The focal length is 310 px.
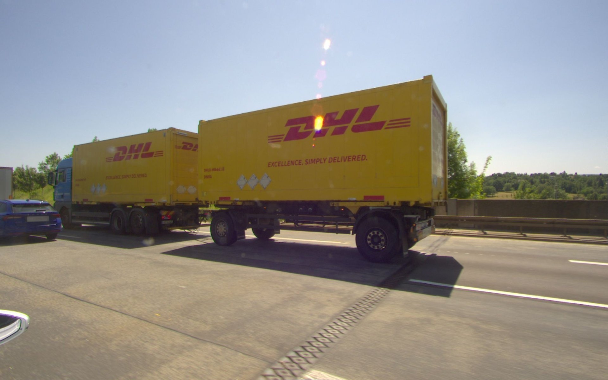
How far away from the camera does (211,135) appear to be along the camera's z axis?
10.2 metres

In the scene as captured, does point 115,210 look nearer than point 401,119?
No

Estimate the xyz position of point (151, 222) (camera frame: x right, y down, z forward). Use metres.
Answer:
(-5.94, 0.98, 12.07)

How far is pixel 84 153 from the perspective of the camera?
14533mm

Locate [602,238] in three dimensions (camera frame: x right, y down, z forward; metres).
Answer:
(10.52, 1.44, 10.99)

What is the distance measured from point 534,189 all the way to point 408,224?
16.8 m

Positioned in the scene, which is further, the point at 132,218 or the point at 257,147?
the point at 132,218

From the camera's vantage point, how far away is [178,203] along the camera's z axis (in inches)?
452

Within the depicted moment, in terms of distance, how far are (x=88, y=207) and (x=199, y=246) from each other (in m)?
10.1

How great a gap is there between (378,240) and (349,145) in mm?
2312

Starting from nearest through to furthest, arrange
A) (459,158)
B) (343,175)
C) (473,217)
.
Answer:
(343,175)
(473,217)
(459,158)

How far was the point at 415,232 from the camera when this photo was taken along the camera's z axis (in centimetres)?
811

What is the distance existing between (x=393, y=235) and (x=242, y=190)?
15.4 feet

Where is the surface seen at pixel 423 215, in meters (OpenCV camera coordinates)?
(2.78, 0.44, 7.26)

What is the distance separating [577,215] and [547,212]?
907 mm

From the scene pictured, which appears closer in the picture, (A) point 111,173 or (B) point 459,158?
(A) point 111,173

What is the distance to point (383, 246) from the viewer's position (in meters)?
7.25

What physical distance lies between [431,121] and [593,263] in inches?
216

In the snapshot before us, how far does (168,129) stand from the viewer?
1132 cm

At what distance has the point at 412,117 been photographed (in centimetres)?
686

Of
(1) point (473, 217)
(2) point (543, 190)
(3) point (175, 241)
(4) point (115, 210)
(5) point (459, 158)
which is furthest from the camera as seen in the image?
(2) point (543, 190)

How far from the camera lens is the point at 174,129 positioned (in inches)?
443

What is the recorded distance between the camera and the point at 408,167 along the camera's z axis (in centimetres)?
688
